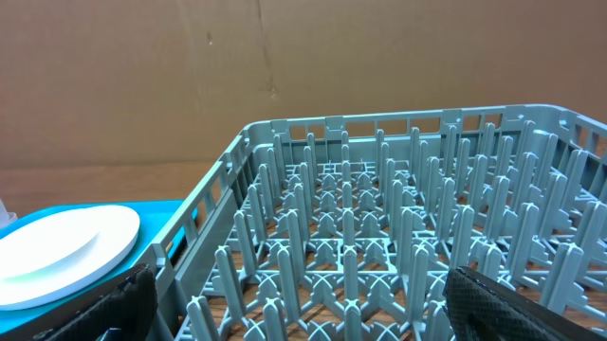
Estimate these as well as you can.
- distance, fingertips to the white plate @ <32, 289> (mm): 361
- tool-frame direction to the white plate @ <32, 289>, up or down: down
